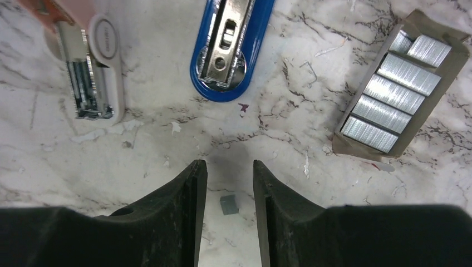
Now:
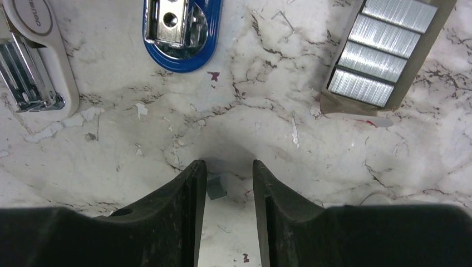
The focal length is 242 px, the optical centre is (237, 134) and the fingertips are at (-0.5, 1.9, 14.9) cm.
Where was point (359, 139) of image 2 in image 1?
[363, 177]
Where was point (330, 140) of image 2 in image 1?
[337, 175]
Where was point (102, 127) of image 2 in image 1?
[139, 138]
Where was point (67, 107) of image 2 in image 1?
[114, 118]
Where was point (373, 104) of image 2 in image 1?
[379, 149]
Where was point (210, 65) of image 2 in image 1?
[241, 98]
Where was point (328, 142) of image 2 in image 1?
[335, 177]
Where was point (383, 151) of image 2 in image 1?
[383, 191]
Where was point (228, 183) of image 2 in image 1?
[241, 202]
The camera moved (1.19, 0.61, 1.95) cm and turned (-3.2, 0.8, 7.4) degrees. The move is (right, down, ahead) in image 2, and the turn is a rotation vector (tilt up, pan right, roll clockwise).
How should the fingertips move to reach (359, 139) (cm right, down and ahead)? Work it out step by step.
Same point in image 1: (363, 177)
Lens distortion: small
Without the rotation = (363, 177) rotated by (3.2, -0.8, -7.4) degrees = (362, 147)
Disparity in y = 147 - 139 = 8 px, too small to triangulate
Depth ≈ 14.7 cm
Right of the camera = (x - centre x) · depth / focal length = (359 - 237) · 14.7 / 242 = 7.4 cm
Down from the camera = (y - centre y) · depth / focal length = (139 - 134) · 14.7 / 242 = 0.3 cm
From the fingertips = (right, down, depth) - fingertips = (7.4, 0.3, 14.7) - (-0.5, 1.9, 14.9) = (7.9, -1.6, -0.2) cm
Between the fingers? no
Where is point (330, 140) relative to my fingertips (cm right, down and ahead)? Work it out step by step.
Same point in image 1: (337, 175)
Lens distortion: small
Without the rotation = (337, 175) rotated by (3.2, -0.8, -7.4) degrees = (336, 148)
Disparity in y = 148 - 140 = 8 px, too small to triangulate
Depth ≈ 14.7 cm
Right of the camera = (x - centre x) · depth / focal length = (330 - 237) · 14.7 / 242 = 5.6 cm
Down from the camera = (y - centre y) · depth / focal length = (140 - 134) · 14.7 / 242 = 0.4 cm
From the fingertips = (right, down, depth) - fingertips = (5.6, 0.4, 14.7) - (-0.5, 1.9, 14.9) = (6.1, -1.5, -0.2) cm
Between the fingers? no
